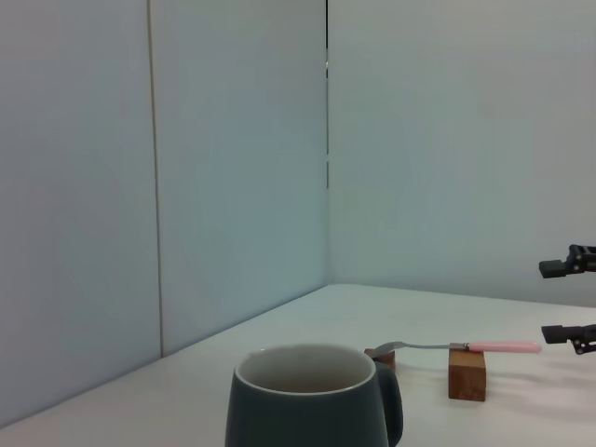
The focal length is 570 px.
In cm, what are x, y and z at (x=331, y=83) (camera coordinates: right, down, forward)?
(6.1, -22.1, 87.9)

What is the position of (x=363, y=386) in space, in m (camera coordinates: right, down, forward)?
(0.036, 0.081, 0.284)

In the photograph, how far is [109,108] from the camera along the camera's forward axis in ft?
1.645

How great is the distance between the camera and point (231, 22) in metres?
0.649

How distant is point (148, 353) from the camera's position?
0.566m

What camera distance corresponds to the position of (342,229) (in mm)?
907

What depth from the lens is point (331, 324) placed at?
693 millimetres

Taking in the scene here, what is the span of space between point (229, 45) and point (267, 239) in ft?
0.814

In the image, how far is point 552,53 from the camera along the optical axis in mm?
748

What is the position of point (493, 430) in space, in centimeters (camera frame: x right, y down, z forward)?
(14.6, 14.9, 41.6)

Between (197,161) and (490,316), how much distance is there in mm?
410

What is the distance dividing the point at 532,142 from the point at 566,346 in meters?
0.300

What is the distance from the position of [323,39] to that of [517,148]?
32.3cm

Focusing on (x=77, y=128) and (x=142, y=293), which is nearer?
(x=77, y=128)

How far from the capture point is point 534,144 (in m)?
0.773

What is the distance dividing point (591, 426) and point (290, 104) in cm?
52.5

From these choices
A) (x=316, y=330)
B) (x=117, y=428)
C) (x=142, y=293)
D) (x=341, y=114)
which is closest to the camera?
(x=117, y=428)

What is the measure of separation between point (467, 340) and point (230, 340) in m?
0.262

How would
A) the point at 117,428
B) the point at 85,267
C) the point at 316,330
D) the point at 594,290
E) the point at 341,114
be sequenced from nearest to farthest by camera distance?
the point at 117,428 < the point at 85,267 < the point at 316,330 < the point at 594,290 < the point at 341,114

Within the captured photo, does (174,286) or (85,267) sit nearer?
(85,267)

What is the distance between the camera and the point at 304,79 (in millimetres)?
808

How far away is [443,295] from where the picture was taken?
834mm
